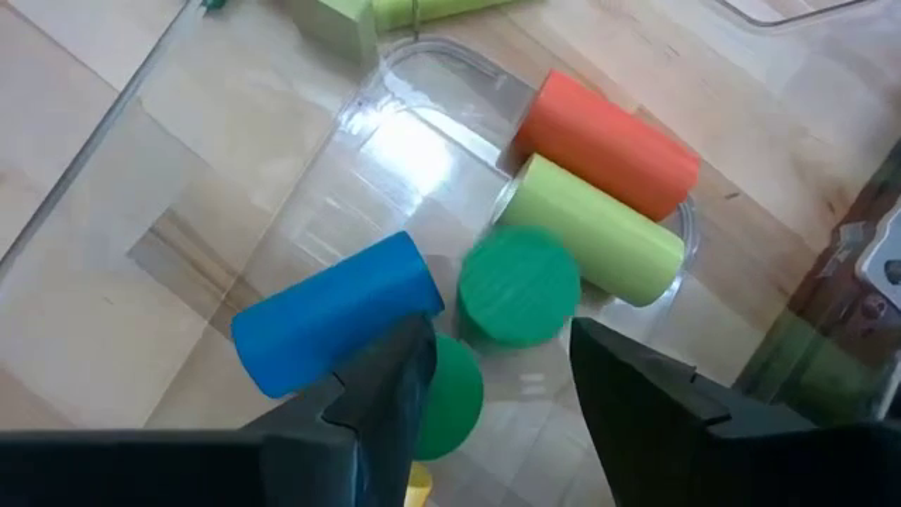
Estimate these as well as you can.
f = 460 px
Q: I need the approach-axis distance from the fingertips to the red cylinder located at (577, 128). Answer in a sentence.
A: Along where the gripper points, the separation between its tips and the red cylinder located at (577, 128) is 60 mm.
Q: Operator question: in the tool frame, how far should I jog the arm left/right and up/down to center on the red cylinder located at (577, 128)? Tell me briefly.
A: Go 28 mm right and 42 mm up.
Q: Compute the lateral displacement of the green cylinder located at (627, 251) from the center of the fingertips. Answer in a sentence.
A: I need to move sideways to line up with the green cylinder located at (627, 251), and the move is 43 mm right.
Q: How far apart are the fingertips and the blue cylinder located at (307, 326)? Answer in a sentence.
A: The blue cylinder located at (307, 326) sits 57 mm from the gripper's fingertips.
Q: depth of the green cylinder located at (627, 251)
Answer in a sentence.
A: The green cylinder located at (627, 251) lies at roughly 148 mm from the camera.
